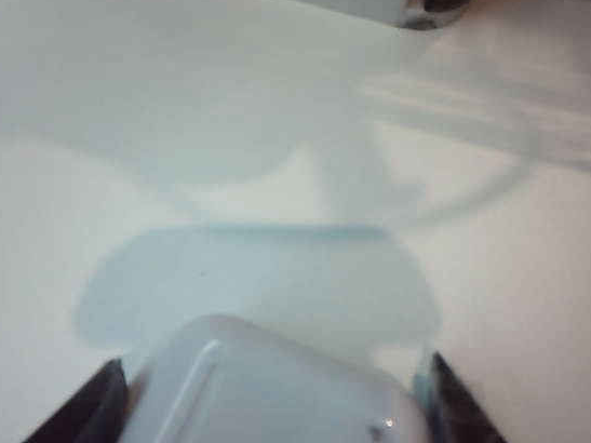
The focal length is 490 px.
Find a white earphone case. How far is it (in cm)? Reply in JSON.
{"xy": [270, 395], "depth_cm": 8.6}
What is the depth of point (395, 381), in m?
0.103
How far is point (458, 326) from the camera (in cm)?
10.8
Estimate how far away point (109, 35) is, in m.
0.153
